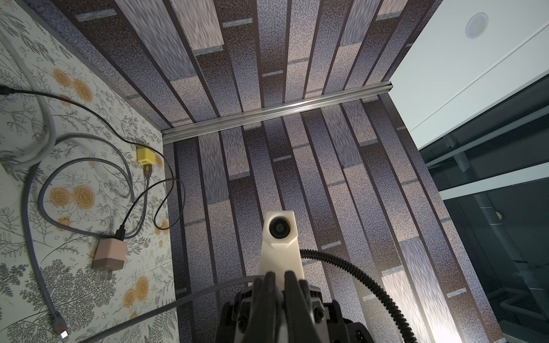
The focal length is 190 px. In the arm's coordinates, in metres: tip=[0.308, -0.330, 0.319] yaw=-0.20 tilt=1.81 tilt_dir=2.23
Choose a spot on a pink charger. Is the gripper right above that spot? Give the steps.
Pink charger: at (108, 254)
Where the gripper would land: left of the image
Error right in the image ≈ -0.105 m, after correcting for the viewing angle (in raw pixels, the point is right of the landing spot)
Error up in the image ≈ 0.245 m
Image right, in the arm's axes = (cos(yaw), sin(yaw)) = (cos(-0.20), sin(-0.20)) = (0.980, -0.199)
Image up, in the arm's axes = (-sin(yaw), cos(yaw)) = (0.199, 0.980)
Move = error right · image right + error up · image up = -0.105 · (0.980, -0.199) + 0.245 · (0.199, 0.980) = (-0.054, 0.261) m
Target = tip + move = (0.308, -0.330) + (-0.054, 0.261) = (0.254, -0.069) m
Length of the move = √((-0.054)² + 0.261²) = 0.267 m
Lined up (within 0.02 m)? 0.267 ≥ 0.02, so no
